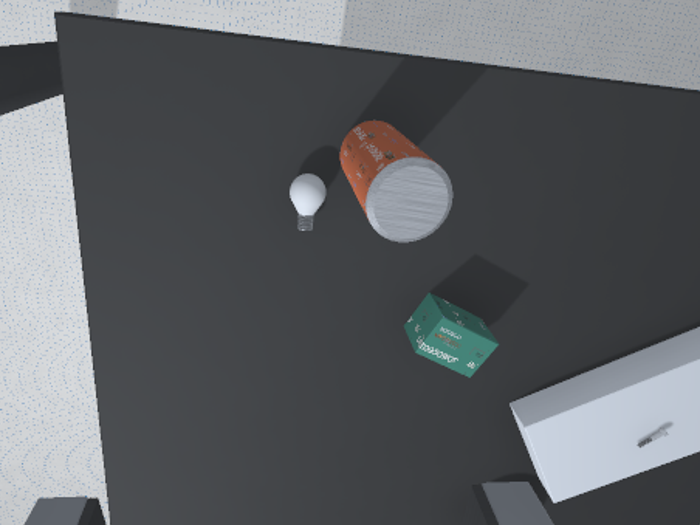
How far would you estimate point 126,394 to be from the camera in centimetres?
49.3

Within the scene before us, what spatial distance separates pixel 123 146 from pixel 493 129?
0.303m

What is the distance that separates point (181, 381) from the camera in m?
0.497

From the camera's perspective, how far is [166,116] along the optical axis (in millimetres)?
391

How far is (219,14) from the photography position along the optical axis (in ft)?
3.714

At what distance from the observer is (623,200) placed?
0.482 metres

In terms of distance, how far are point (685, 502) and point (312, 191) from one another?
0.668 meters

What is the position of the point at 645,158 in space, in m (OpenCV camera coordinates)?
(0.252, -0.088, 0.468)

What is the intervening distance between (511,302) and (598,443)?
0.645 feet

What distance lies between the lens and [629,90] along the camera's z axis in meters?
0.440

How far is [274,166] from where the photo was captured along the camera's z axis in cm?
42.0

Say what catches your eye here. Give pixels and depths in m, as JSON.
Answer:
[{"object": "bolt", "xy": [652, 437], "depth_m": 0.556}, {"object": "can", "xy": [395, 181], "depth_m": 0.301}, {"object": "bulb", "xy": [307, 199], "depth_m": 0.405}, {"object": "box", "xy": [449, 335], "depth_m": 0.460}]

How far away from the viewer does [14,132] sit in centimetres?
115.7

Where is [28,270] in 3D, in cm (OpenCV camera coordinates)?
(-88.7, 2.0, 129.9)
